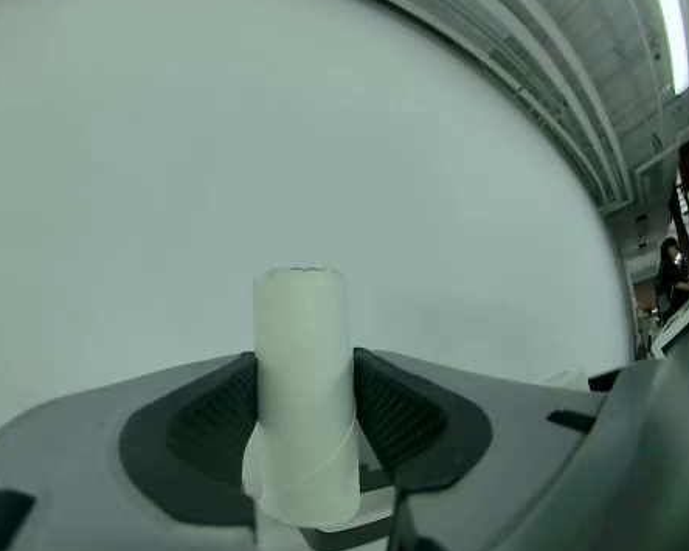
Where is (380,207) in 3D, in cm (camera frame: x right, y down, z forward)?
(4.8, -8.6, 29.4)

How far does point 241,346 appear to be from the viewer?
193 mm

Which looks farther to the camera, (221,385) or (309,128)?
(309,128)

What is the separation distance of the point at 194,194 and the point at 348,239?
0.172m

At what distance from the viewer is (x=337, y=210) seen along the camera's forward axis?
0.263m

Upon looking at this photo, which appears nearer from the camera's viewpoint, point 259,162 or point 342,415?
point 342,415

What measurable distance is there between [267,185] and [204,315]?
14.8 centimetres

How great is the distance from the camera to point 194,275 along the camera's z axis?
18.1cm

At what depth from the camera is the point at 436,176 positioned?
36.9cm

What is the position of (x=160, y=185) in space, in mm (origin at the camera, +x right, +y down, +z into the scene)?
(-181, -86, 175)

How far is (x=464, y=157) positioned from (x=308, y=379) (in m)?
0.519

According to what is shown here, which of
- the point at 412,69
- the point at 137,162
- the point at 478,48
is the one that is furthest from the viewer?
the point at 478,48

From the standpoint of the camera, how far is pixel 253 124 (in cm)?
23.4

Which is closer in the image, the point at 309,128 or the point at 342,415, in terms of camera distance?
the point at 342,415

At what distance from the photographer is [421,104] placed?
0.430 m

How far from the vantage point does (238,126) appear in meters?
0.224

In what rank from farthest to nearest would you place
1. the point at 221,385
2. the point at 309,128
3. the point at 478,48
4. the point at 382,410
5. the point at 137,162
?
the point at 478,48
the point at 309,128
the point at 137,162
the point at 382,410
the point at 221,385

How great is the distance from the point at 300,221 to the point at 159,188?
152 millimetres

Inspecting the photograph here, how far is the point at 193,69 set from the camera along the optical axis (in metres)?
0.209

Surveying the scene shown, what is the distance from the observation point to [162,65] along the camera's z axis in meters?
0.187

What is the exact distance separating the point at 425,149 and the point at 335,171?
209mm

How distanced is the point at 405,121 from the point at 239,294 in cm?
40.8

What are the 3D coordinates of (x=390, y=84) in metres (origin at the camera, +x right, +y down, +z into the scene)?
(0.116, -0.393, 0.402)
